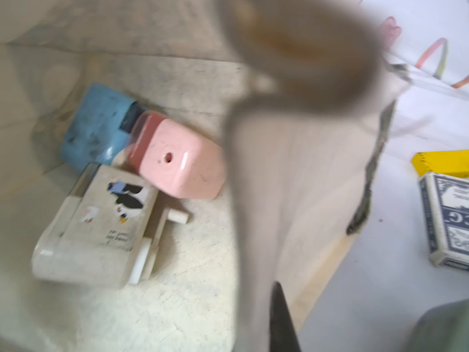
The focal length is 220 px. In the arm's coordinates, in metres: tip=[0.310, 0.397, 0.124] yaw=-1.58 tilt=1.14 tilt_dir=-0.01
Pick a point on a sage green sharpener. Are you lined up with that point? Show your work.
Sage green sharpener: at (466, 345)
Going straight down, the gripper lands at: (258, 334)
Offset right in the picture ≈ 0.113 m
Offset up in the picture ≈ -0.009 m
Picture right, in the arm's axes = (cos(yaw), sin(yaw)) = (cos(-1.58), sin(-1.58)) = (-0.009, -1.000)
Picture up, in the arm's axes = (-sin(yaw), cos(yaw)) = (1.000, -0.009)
Move = offset right × picture right + offset up × picture up = 0.113 × (-0.009, -1.000) + (-0.009) × (1.000, -0.009) = (-0.010, -0.113) m
Goal = tip + move = (0.310, 0.397) + (-0.010, -0.113) = (0.300, 0.284) m
Distance to move = √((-0.010)² + (-0.113)²) = 0.113 m
Lined up (within 0.02 m)? 0.113 ≥ 0.02, so no
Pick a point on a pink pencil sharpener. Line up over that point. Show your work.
Pink pencil sharpener: at (178, 164)
Going straight down, the gripper lands at: (258, 334)
Offset right in the picture ≈ -0.065 m
Offset up in the picture ≈ 0.096 m
Picture right, in the arm's axes = (cos(yaw), sin(yaw)) = (cos(-1.58), sin(-1.58)) = (-0.009, -1.000)
Picture up, in the arm's axes = (-sin(yaw), cos(yaw)) = (1.000, -0.009)
Move = offset right × picture right + offset up × picture up = -0.065 × (-0.009, -1.000) + 0.096 × (1.000, -0.009) = (0.097, 0.064) m
Goal = tip + move = (0.310, 0.397) + (0.097, 0.064) = (0.407, 0.461) m
Distance to move = √(0.097² + 0.064²) = 0.116 m
Already lined up (within 0.02 m)? 0.116 ≥ 0.02, so no
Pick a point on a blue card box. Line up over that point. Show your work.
Blue card box: at (466, 226)
Going straight down, the gripper lands at: (258, 334)
Offset right in the picture ≈ 0.192 m
Offset up in the picture ≈ 0.079 m
Picture right, in the arm's axes = (cos(yaw), sin(yaw)) = (cos(-1.58), sin(-1.58)) = (-0.009, -1.000)
Picture up, in the arm's axes = (-sin(yaw), cos(yaw)) = (1.000, -0.009)
Move = offset right × picture right + offset up × picture up = 0.192 × (-0.009, -1.000) + 0.079 × (1.000, -0.009) = (0.077, -0.193) m
Goal = tip + move = (0.310, 0.397) + (0.077, -0.193) = (0.387, 0.204) m
Distance to move = √(0.077² + (-0.193)²) = 0.208 m
Already lined up (within 0.02 m)? 0.208 ≥ 0.02, so no
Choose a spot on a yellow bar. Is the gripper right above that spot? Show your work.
Yellow bar: at (456, 162)
Going straight down, the gripper lands at: (258, 334)
Offset right in the picture ≈ 0.221 m
Offset up in the picture ≈ 0.152 m
Picture right, in the arm's axes = (cos(yaw), sin(yaw)) = (cos(-1.58), sin(-1.58)) = (-0.009, -1.000)
Picture up, in the arm's axes = (-sin(yaw), cos(yaw)) = (1.000, -0.009)
Move = offset right × picture right + offset up × picture up = 0.221 × (-0.009, -1.000) + 0.152 × (1.000, -0.009) = (0.150, -0.222) m
Goal = tip + move = (0.310, 0.397) + (0.150, -0.222) = (0.460, 0.175) m
Distance to move = √(0.150² + (-0.222)²) = 0.268 m
Lined up (within 0.02 m)? 0.268 ≥ 0.02, so no
